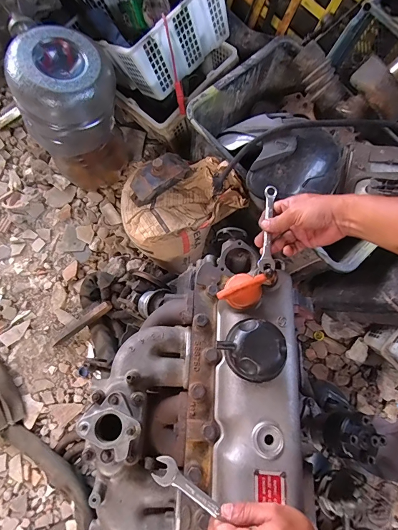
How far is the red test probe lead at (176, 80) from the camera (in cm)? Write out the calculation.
Edges: (163, 14), (184, 115)
Real size across the view ≈ 27.7 cm
Size in pixels = √((184 − 163)² + (115 − 14)²) = 103 px
Focal length ≈ 330 px
Depth = focal length × real size / size in pixels = 330 × 27.7 / 103 = 88.7 cm
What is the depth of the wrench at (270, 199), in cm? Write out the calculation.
Edges: (268, 185), (266, 271)
Real size across the view ≈ 13.1 cm
Size in pixels = √((268 − 266)² + (271 − 185)²) = 86 px
Depth = focal length × real size / size in pixels = 330 × 13.1 / 86 = 50.3 cm
